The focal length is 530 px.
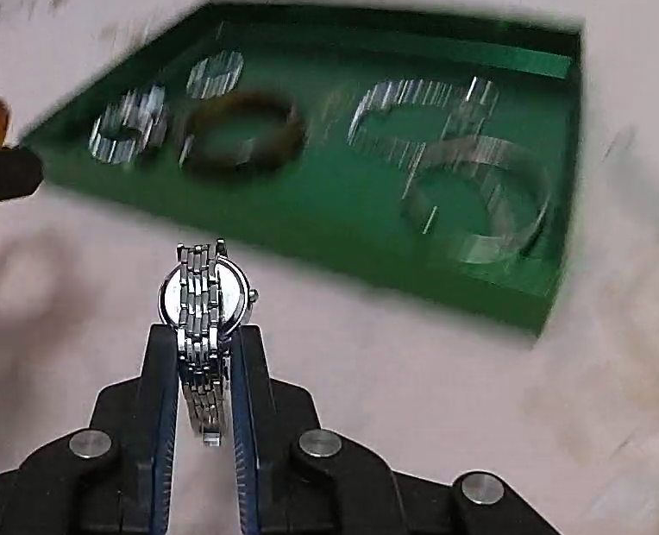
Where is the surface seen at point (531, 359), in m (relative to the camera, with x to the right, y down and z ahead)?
(0.076, 0.035, 0.187)

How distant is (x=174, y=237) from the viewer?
24.8cm

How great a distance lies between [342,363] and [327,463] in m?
0.12

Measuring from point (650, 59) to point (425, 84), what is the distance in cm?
17.8

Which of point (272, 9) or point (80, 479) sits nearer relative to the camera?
point (80, 479)

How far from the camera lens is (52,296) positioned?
0.749 ft

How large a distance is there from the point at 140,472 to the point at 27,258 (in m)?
0.22

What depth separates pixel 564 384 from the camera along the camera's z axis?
177 mm

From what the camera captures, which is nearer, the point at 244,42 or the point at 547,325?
the point at 547,325

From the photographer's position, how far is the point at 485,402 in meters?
0.18

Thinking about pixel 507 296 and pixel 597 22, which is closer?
pixel 507 296

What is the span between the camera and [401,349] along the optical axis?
19.9cm

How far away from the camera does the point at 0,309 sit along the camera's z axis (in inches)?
8.77

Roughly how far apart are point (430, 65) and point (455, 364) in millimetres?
221

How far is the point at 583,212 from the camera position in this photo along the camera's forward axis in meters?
0.22

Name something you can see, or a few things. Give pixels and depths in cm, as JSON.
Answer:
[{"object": "silver watch", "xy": [203, 295], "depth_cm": 12.5}, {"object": "tray", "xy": [277, 217], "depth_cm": 21.5}]

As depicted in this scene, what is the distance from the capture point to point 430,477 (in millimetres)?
164

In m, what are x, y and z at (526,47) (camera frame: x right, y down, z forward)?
(0.139, -0.139, 0.320)
